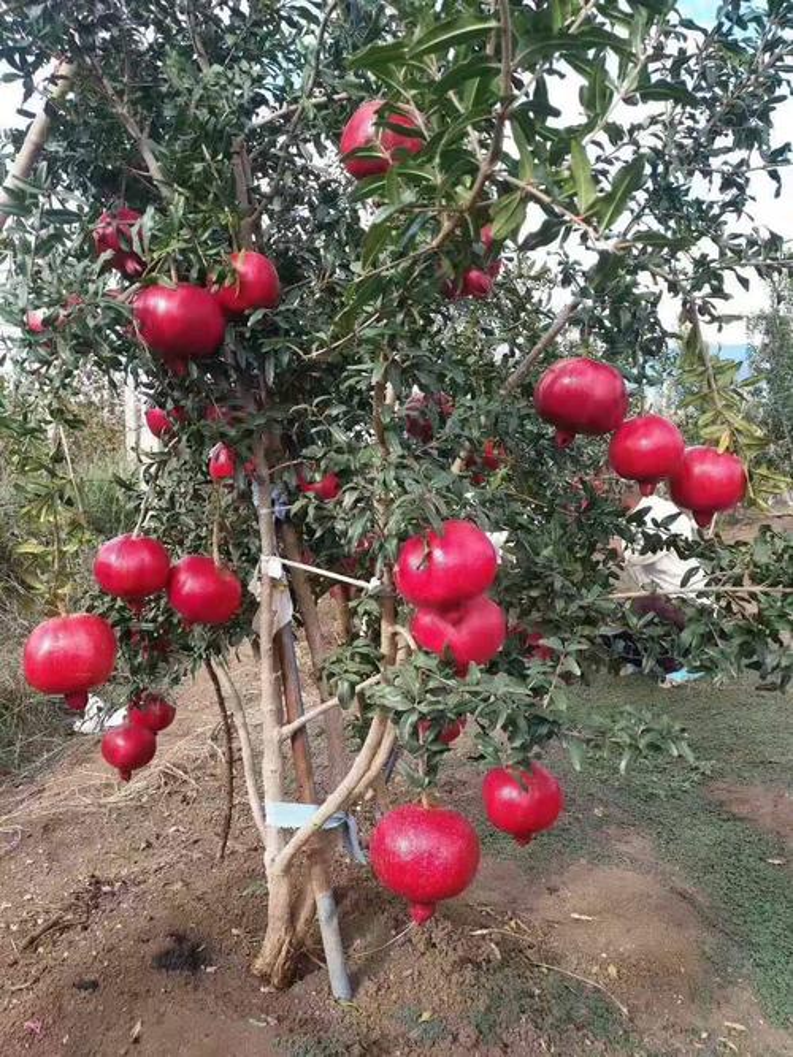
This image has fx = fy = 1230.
From the viewpoint of this photo, the ripe pomegranate at x=424, y=856 is 1.1 meters away.
As the crow flies, the spot at x=306, y=124 to the ripe pomegranate at x=424, y=856 is 0.7 meters.
For the green leaf at x=451, y=35 versus the spot at x=779, y=81, the deeper object is the spot at x=779, y=81.
The distance separating the spot at x=95, y=151 and the green leaf at x=451, y=35 is roughly 0.6 meters.
The camera is separated from the spot at x=95, y=151 by 1.2 meters.
From the spot at x=779, y=81 to the spot at x=297, y=194 it is 0.5 meters.
